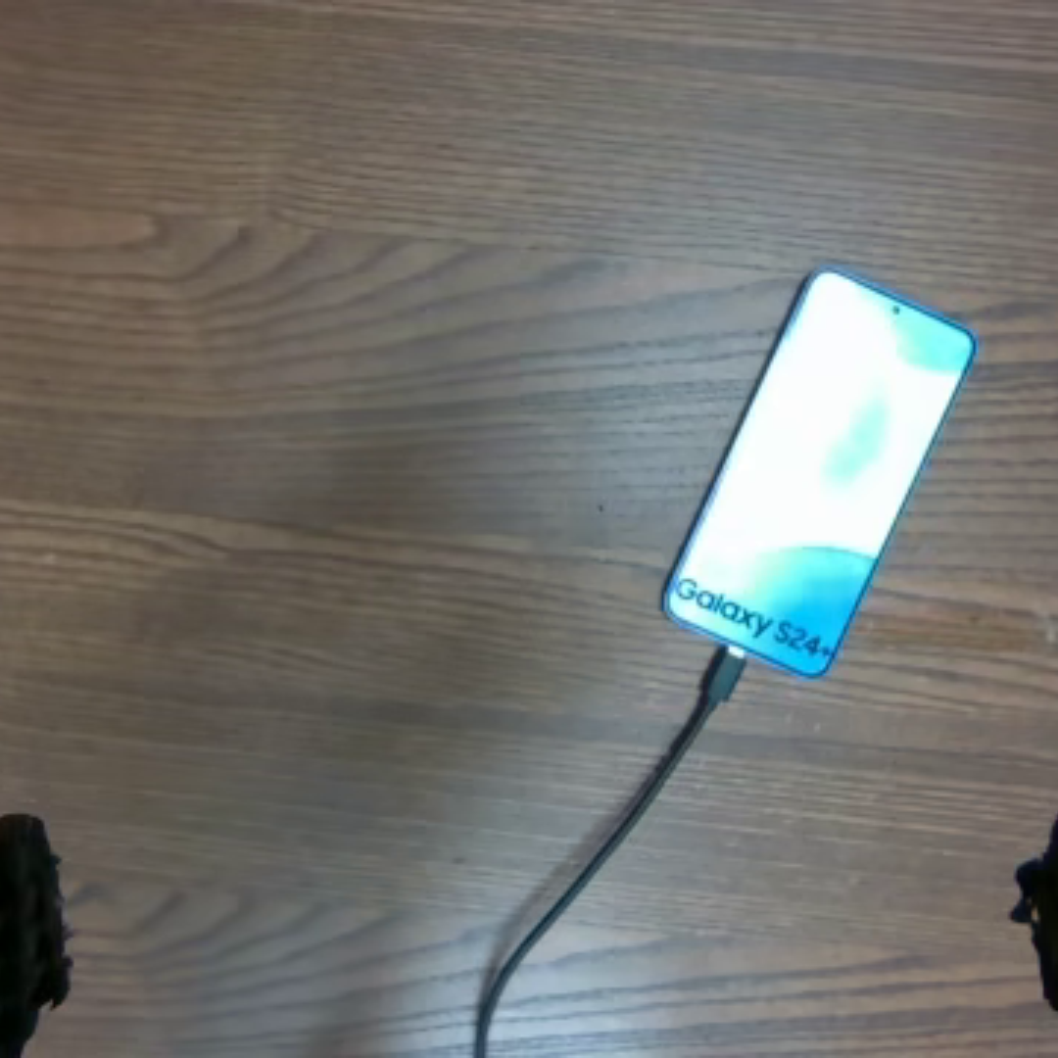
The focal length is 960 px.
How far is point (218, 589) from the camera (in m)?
0.40
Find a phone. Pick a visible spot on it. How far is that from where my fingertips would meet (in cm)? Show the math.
Where the fingertips would meet: pixel (513, 869), depth ≈ 9.5 cm
Phone: pixel (862, 380), depth ≈ 39.0 cm
Ahead = object depth − fingertip depth = 39.0 − 9.5 = 29.5 cm
Right of the fingertips ≈ 14.0 cm
Down from the fingertips ≈ -9.5 cm
Total distance = √(ahead² + right² + down²) = √(29.5² + 14.0² + (-9.5)²) = 34.0 cm
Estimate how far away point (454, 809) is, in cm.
40.8
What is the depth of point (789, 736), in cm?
40.7
